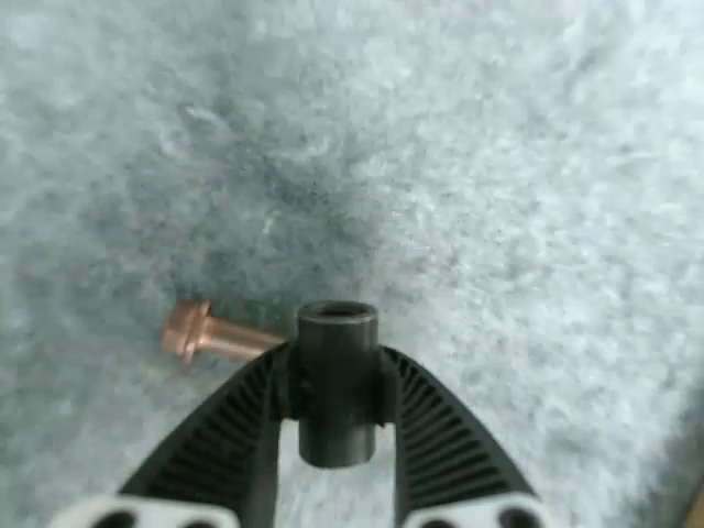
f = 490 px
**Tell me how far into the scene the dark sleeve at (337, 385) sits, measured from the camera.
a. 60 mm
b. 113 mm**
b

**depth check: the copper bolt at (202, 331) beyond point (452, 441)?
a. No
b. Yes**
b

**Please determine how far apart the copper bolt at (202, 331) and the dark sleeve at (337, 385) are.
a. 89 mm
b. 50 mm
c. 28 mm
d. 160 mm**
b

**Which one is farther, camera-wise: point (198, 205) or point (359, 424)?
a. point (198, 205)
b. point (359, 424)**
a

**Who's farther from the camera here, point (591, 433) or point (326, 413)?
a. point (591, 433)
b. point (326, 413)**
a

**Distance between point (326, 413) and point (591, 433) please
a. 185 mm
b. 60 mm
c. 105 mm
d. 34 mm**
c

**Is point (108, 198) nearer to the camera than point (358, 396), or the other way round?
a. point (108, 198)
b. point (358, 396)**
b

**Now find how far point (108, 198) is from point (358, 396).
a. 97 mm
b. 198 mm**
a

